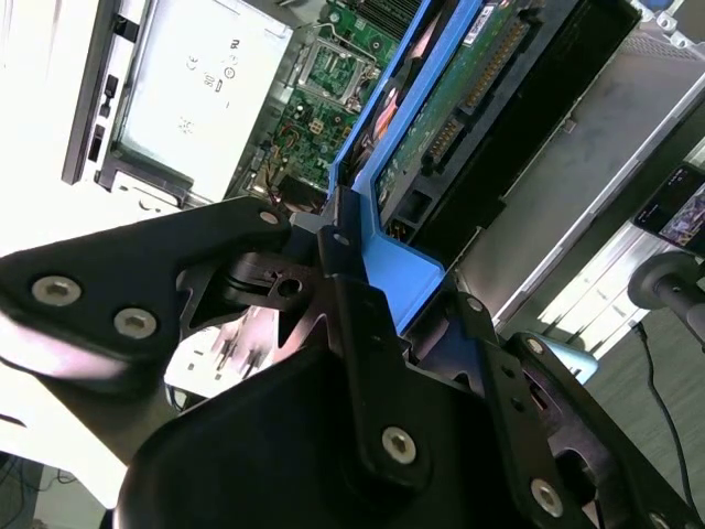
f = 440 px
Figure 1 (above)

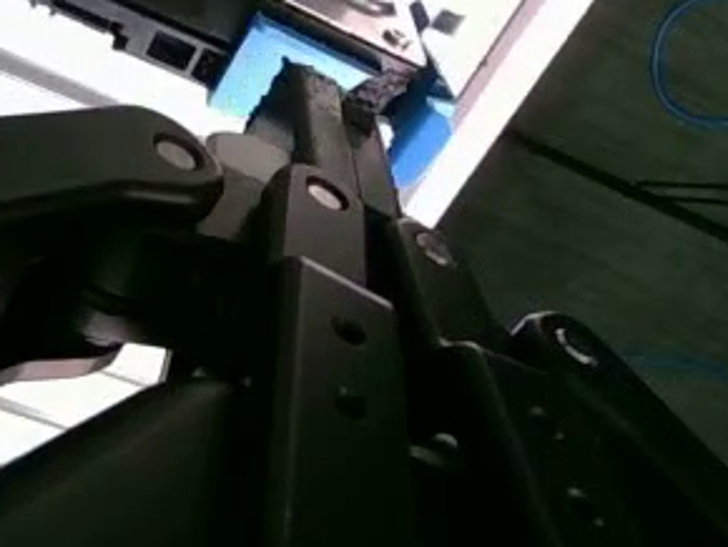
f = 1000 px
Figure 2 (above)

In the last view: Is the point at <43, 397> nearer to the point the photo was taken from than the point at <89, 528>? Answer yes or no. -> no
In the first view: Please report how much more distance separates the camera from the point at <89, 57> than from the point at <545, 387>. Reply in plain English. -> Roughly 0.144 m farther from the camera.
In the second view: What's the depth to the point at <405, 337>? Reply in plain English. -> I'd estimate 0.113 m.
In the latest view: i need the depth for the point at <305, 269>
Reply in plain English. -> It's roughly 0.099 m from the lens.
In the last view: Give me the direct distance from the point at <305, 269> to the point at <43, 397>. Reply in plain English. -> roughly 0.360 m
